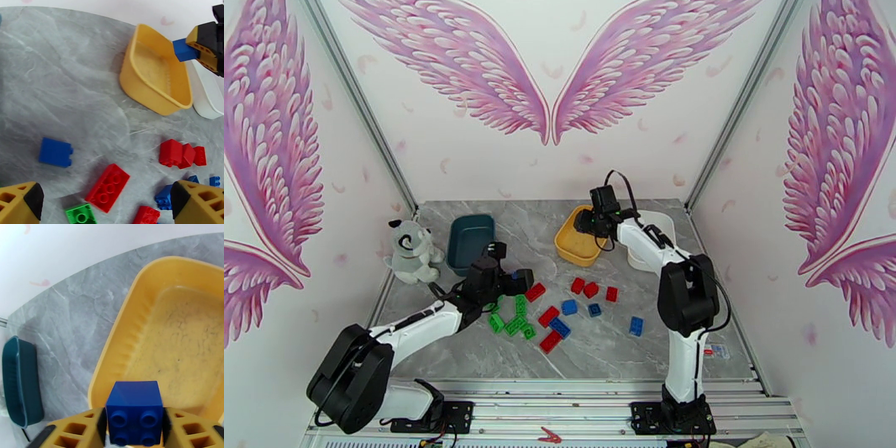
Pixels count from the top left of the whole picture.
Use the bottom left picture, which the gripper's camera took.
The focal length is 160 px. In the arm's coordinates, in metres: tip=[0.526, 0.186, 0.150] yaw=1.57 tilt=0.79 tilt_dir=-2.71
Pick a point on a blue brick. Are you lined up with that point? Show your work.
Blue brick: at (134, 401)
Where the gripper would land if lowered straight down: (136, 414)
Gap right in the image ≈ 0.002 m
Gap up in the image ≈ 0.011 m
Image right, in the arm's axes = (cos(yaw), sin(yaw)) = (cos(1.57), sin(1.57)) = (0.001, 1.000)
Image up, in the arm's axes = (-sin(yaw), cos(yaw)) = (-1.000, 0.001)
Move = gap right × image right + gap up × image up = 0.002 × (0.001, 1.000) + 0.011 × (-1.000, 0.001) = (-0.011, 0.002) m
Goal = tip + move = (0.526, 0.186) + (-0.011, 0.002) = (0.515, 0.188) m
Length of the move = √((-0.011)² + 0.002²) = 0.011 m
Lined up (within 0.02 m)? 0.011 < 0.02, so yes
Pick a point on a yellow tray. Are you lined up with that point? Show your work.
Yellow tray: at (110, 363)
Where the gripper would land if lowered straight down: (136, 414)
Gap right in the image ≈ -0.072 m
Gap up in the image ≈ 0.039 m
Image right, in the arm's axes = (cos(yaw), sin(yaw)) = (cos(1.57), sin(1.57)) = (0.001, 1.000)
Image up, in the arm's axes = (-sin(yaw), cos(yaw)) = (-1.000, 0.001)
Move = gap right × image right + gap up × image up = -0.072 × (0.001, 1.000) + 0.039 × (-1.000, 0.001) = (-0.039, -0.072) m
Goal = tip + move = (0.526, 0.186) + (-0.039, -0.072) = (0.487, 0.114) m
Length of the move = √((-0.039)² + (-0.072)²) = 0.082 m
Lined up (within 0.02 m)? 0.082 ≥ 0.02, so no
